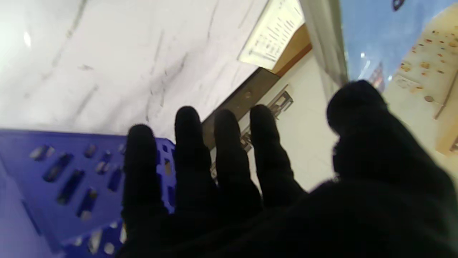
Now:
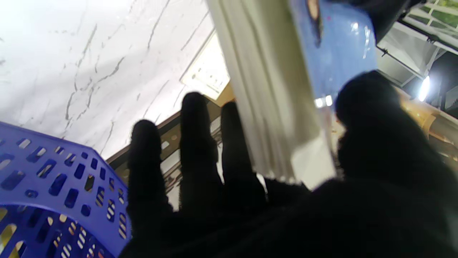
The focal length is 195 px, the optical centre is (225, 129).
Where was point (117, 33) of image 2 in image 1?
[180, 31]
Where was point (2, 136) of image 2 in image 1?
[110, 151]
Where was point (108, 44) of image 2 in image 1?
[174, 45]
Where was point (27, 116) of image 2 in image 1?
[119, 126]
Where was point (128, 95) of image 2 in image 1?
[193, 87]
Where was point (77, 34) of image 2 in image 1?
[147, 44]
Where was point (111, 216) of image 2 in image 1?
hidden
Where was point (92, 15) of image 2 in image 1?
[159, 21]
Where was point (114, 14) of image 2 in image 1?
[177, 13]
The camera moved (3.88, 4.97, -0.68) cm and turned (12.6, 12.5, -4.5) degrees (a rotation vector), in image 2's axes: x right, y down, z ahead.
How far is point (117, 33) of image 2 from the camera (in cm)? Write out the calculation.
Same point in image 1: (180, 31)
Lens distortion: small
Without the rotation = (180, 31) rotated by (-12.6, -12.5, 4.5) degrees = (144, 71)
Parallax in y = 71 - 33 = 38 px
Pixels from centre = 71 - 129 = -58 px
Depth = (focal length * move down - pixels from centre * move ahead) / parallax = (195 * 4.97 - (-58) * (-0.68)) / 38 = (969.15 - 39.44) / 38 = 929.71 / 38 = 24.5 cm
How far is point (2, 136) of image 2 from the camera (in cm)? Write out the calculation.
Same point in image 1: (110, 151)
Lens distortion: too large to triangulate
Estimated depth: about 18.4 cm
